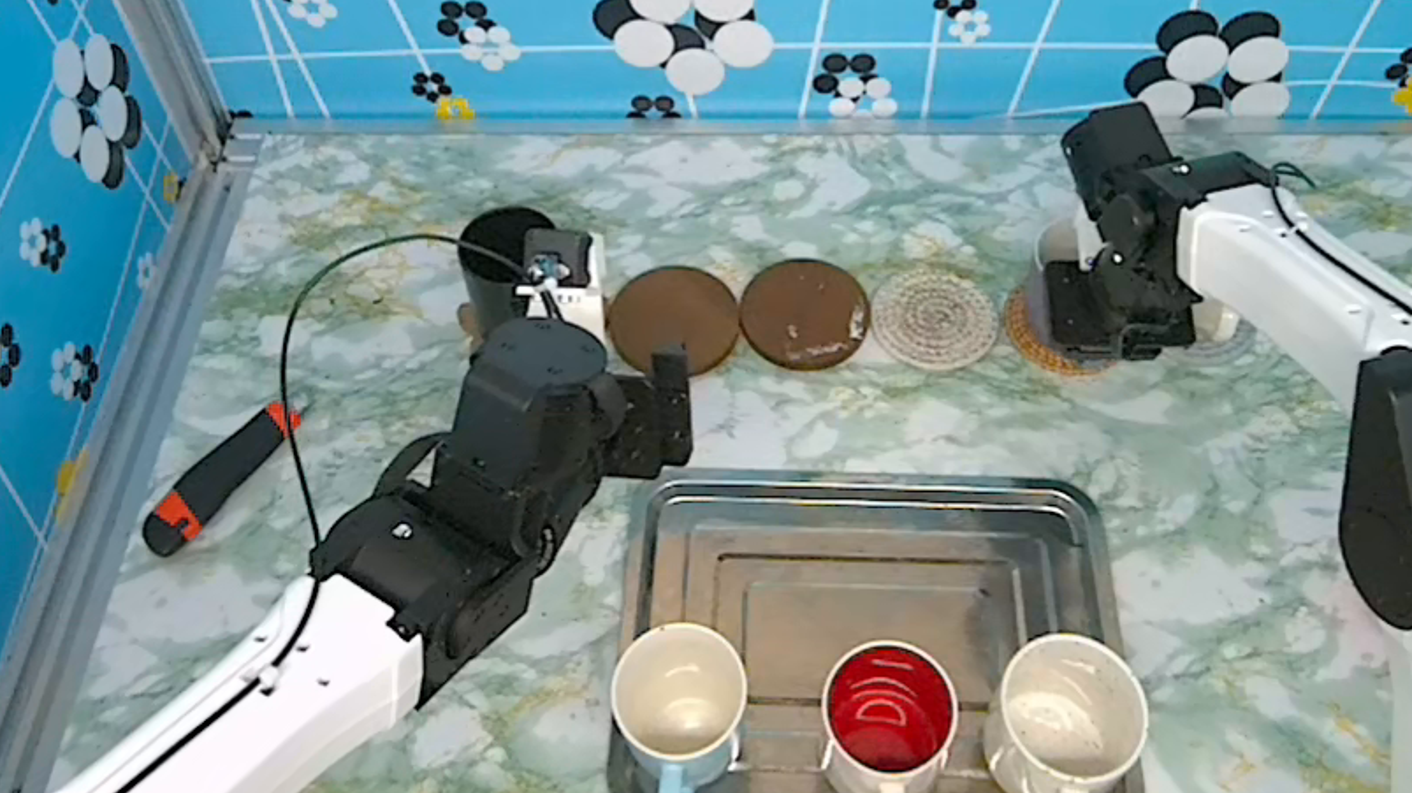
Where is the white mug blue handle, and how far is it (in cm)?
(683, 690), 87.1 cm
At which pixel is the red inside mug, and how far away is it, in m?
(894, 707), 0.863 m
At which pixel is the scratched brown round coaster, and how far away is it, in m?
(802, 313), 1.084 m
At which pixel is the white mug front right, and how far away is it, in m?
(1068, 718), 0.865 m
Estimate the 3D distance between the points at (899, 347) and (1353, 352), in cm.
48.2
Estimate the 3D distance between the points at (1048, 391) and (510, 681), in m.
0.470
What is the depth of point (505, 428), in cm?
58.4
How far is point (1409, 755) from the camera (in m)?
0.632
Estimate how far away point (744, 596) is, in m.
0.935
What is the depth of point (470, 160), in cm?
120.8
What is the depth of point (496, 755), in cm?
86.6
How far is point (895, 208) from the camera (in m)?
1.175
